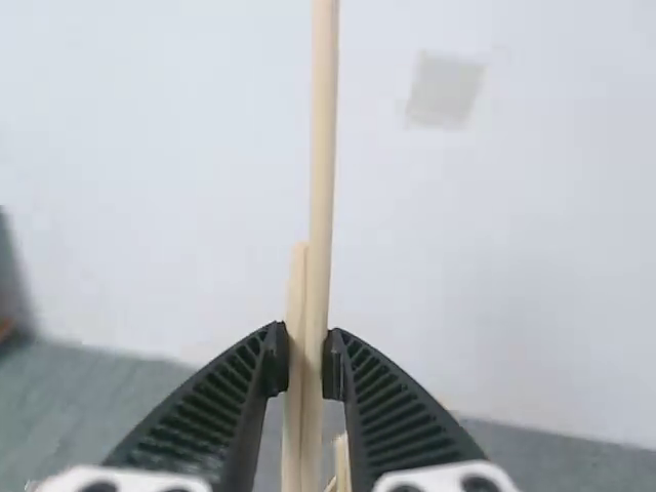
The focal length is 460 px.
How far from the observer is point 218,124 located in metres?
0.459

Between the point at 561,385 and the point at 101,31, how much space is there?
61.0 centimetres

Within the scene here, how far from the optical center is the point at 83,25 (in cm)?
43.0

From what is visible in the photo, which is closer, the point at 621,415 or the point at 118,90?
the point at 118,90

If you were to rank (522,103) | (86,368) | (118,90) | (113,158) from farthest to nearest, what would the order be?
(86,368) → (113,158) → (118,90) → (522,103)

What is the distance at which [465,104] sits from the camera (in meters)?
0.409

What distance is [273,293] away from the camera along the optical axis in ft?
1.816

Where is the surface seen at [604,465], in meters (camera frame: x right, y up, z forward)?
(0.297, -0.245, 0.515)

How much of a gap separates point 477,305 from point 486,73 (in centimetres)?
24.4

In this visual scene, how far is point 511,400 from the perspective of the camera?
56.3 cm

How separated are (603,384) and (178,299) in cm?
51.5

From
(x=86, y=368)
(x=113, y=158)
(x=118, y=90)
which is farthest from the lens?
(x=86, y=368)

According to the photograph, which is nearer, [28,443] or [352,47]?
[352,47]

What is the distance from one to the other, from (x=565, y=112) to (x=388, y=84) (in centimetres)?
15.3

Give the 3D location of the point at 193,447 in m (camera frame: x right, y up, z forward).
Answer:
(-0.025, -0.035, 0.082)

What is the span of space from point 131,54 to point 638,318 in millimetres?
568

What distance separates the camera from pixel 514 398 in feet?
1.842

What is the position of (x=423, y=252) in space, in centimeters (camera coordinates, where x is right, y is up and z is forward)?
(9.1, -0.7, 49.0)

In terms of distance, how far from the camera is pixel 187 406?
9.0 centimetres

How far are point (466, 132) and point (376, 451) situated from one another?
38.3cm

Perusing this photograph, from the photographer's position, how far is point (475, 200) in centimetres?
45.1

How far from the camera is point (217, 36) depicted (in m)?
0.414

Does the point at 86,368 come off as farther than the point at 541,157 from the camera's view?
Yes
